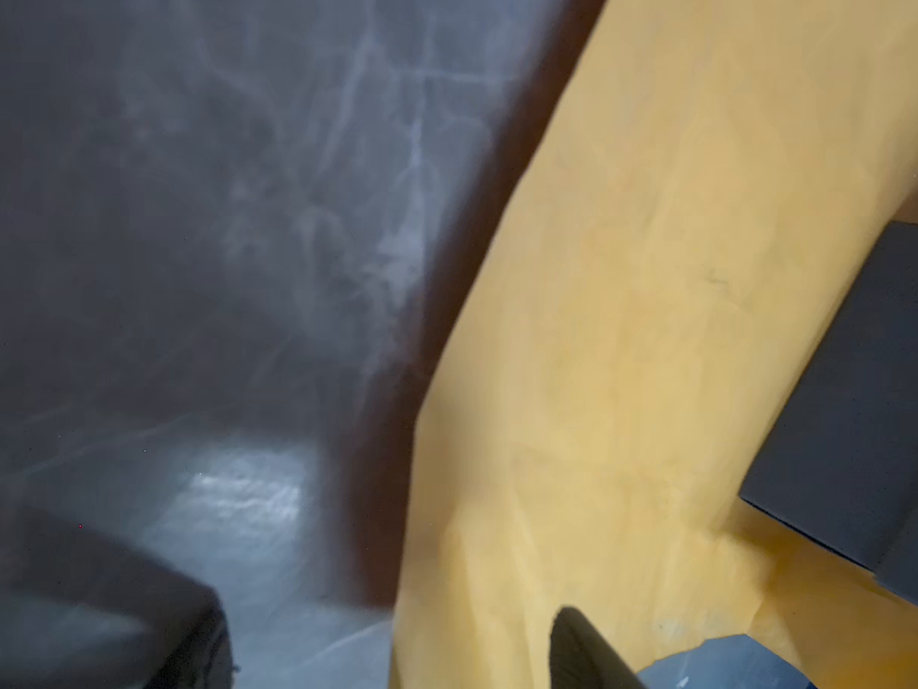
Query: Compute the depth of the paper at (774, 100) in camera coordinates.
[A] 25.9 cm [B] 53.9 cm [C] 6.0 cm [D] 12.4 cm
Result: [D]
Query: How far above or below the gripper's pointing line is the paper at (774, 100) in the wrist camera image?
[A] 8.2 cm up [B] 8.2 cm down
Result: [A]
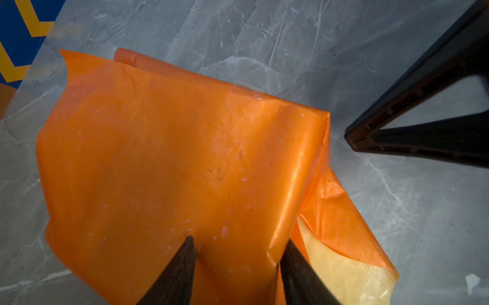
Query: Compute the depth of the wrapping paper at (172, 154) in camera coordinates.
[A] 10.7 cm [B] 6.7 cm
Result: [A]
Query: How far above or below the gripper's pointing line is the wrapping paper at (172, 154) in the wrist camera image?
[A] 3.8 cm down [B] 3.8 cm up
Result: [B]
